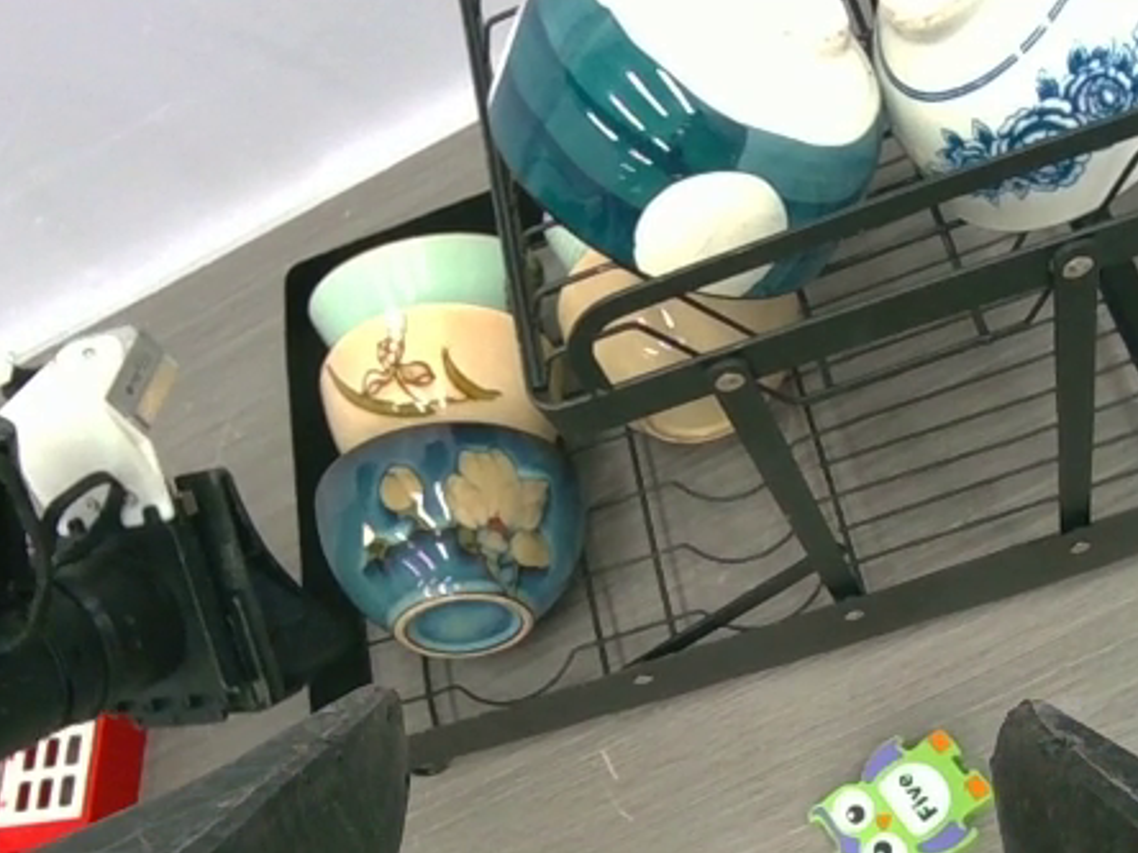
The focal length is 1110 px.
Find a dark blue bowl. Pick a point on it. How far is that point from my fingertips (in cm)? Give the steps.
Where the fingertips would meet: pixel (697, 725), depth ≈ 14.9 cm
Dark blue bowl: pixel (449, 500), depth ≈ 45.6 cm
Forward = object depth - fingertip depth = 45.6 - 14.9 = 30.7 cm
Right of the fingertips ≈ -10.8 cm
Down from the fingertips ≈ -5.5 cm
Total distance = √(forward² + right² + down²) = √(30.7² + (-10.8)² + (-5.5)²) = 33.0 cm
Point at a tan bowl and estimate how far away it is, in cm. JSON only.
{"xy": [639, 347], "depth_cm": 30.9}
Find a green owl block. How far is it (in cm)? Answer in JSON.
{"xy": [895, 818], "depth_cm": 46.6}
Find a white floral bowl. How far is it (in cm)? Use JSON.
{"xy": [1031, 49], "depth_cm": 26.9}
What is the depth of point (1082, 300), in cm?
30.2
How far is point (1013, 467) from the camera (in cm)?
52.5
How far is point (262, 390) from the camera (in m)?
0.67
